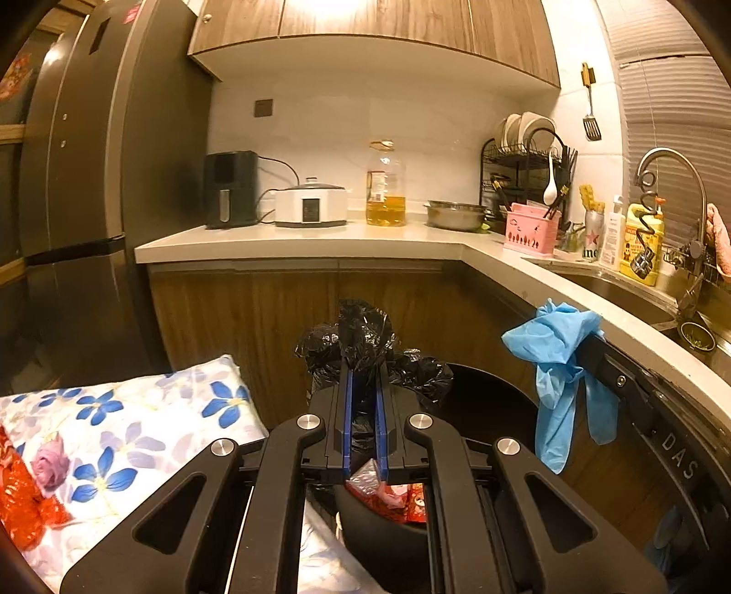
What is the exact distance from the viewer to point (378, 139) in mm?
1123

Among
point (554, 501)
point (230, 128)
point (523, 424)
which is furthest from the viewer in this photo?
point (230, 128)

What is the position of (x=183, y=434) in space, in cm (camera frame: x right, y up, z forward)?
(-23.3, -17.6, 28.0)

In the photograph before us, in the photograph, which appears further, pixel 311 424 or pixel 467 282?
pixel 467 282

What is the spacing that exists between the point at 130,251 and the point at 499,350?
1037 mm

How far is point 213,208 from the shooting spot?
2.950 feet

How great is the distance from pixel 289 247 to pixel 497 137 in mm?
985

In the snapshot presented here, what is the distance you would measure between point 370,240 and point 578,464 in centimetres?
66.9

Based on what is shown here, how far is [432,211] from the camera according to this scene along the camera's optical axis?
1.09 meters

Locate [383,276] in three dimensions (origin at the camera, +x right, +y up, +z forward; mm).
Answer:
(52, 60, 766)

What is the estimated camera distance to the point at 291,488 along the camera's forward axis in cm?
5.4

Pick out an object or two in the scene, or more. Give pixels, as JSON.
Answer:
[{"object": "crumpled black bag", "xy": [366, 338]}]

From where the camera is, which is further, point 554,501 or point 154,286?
point 154,286

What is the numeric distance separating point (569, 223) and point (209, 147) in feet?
5.11

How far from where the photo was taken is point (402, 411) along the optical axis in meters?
0.09

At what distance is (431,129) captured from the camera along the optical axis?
1.12 metres

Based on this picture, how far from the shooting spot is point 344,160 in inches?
44.94

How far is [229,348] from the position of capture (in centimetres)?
80.0
